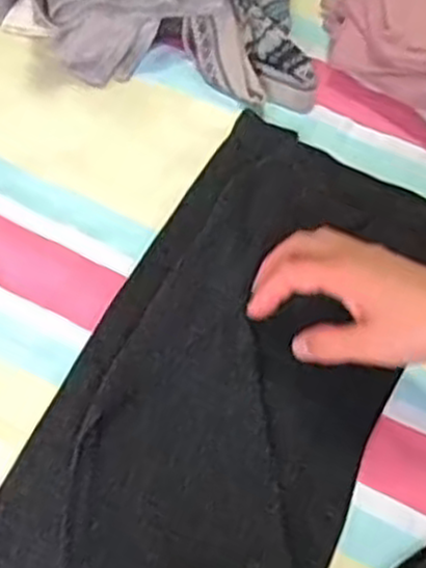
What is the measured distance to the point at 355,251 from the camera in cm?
50.1

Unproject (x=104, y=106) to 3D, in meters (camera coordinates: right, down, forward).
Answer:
(-0.092, -0.150, 0.678)

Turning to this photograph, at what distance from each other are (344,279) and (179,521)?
18.3cm

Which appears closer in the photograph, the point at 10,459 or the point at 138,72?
the point at 10,459

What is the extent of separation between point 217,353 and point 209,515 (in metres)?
0.11

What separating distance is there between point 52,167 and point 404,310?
0.31m

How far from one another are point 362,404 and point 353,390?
0.034 ft

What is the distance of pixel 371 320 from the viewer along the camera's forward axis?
479 mm

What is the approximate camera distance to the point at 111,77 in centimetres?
69.7

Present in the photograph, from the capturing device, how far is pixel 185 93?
68.5 cm

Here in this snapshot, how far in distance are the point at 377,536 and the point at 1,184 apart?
1.237 feet

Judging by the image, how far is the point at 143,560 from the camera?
1.628 feet

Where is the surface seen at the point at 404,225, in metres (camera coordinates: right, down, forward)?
(0.152, -0.046, 0.643)

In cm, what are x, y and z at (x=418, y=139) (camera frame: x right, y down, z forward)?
(17.2, -12.2, 68.2)

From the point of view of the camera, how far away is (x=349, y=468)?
531mm

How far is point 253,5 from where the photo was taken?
0.69m

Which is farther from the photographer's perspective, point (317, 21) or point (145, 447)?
point (317, 21)

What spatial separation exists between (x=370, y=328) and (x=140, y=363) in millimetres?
160

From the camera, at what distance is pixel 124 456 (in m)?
0.52

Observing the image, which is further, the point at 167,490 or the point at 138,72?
the point at 138,72

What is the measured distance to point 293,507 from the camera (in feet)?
1.70
